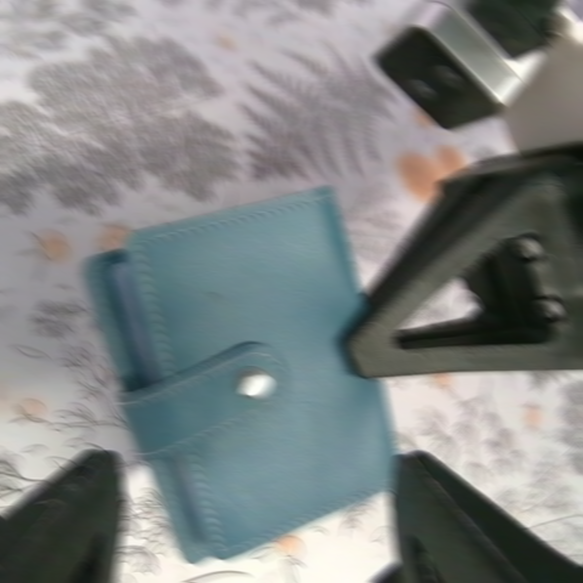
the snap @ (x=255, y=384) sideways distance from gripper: 0.1 cm left.
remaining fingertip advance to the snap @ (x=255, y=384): 5.7 cm.
